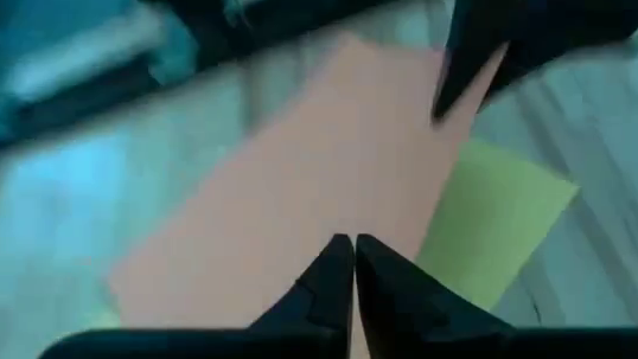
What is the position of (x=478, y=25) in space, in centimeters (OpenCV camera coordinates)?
(6.6, -6.4, 15.8)

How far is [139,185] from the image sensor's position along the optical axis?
38.7 centimetres

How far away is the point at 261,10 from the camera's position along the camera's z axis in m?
0.411

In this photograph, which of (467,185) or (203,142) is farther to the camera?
(203,142)

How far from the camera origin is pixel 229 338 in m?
0.033

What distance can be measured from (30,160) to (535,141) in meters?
0.564

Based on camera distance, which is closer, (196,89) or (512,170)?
(512,170)

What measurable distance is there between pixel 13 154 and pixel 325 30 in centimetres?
44.8

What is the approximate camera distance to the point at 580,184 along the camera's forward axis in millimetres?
234

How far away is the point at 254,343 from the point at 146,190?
0.383 metres

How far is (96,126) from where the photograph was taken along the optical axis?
1.533 feet

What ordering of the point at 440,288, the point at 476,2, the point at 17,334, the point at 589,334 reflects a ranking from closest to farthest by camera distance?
the point at 589,334, the point at 440,288, the point at 476,2, the point at 17,334

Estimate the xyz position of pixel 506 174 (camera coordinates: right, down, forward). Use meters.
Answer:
(0.125, -0.003, 0.253)

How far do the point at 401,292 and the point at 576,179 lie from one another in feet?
0.728

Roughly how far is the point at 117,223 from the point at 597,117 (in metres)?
0.406

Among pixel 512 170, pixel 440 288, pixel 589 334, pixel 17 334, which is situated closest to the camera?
pixel 589 334

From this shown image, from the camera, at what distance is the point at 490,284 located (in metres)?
0.226

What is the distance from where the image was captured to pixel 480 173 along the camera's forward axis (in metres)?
0.260

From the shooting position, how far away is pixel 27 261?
39.5cm

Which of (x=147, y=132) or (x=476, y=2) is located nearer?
(x=476, y=2)

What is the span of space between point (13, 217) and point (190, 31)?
0.298 metres

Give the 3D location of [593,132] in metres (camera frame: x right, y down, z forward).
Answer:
(0.178, -0.031, 0.246)

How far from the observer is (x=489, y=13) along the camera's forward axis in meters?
0.154
